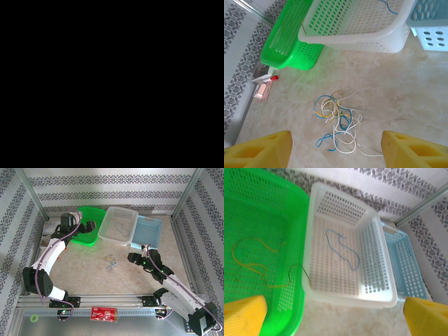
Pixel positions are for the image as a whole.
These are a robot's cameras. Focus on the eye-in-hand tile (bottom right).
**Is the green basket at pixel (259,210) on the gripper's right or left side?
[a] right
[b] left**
b

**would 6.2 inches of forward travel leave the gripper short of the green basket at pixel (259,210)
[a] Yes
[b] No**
a

